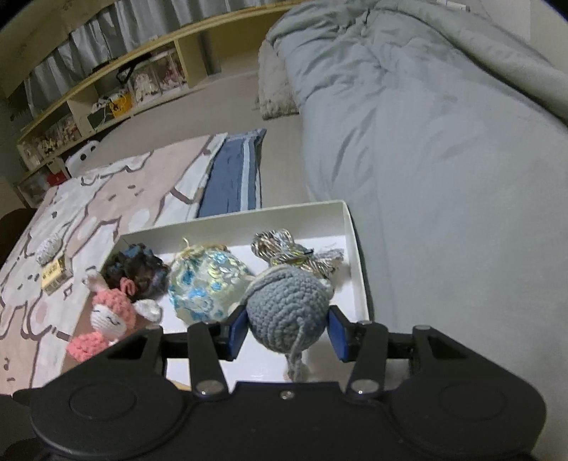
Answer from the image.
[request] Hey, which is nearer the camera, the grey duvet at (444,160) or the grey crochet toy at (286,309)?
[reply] the grey crochet toy
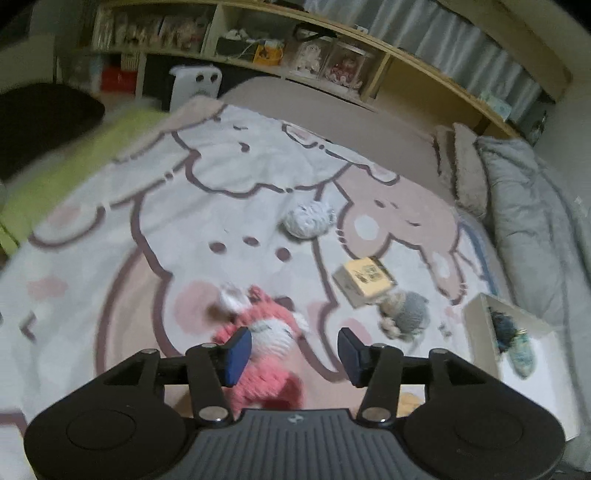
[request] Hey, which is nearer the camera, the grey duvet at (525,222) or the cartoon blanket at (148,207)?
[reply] the cartoon blanket
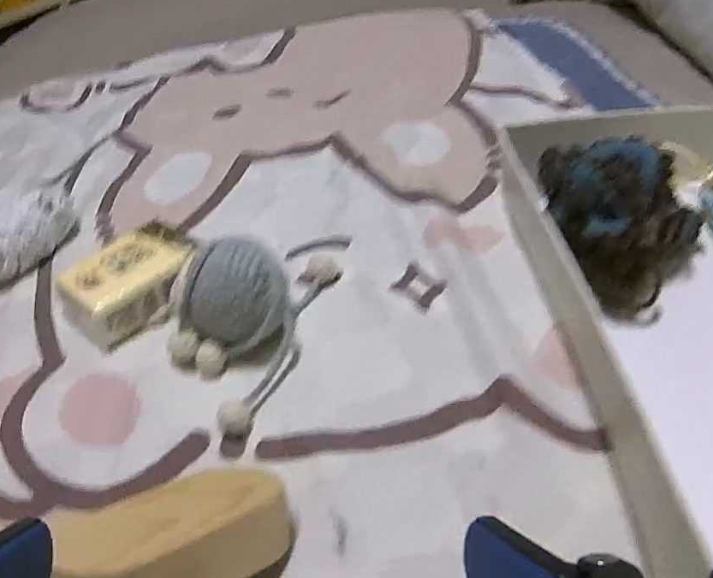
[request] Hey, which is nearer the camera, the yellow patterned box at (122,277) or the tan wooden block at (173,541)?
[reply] the tan wooden block
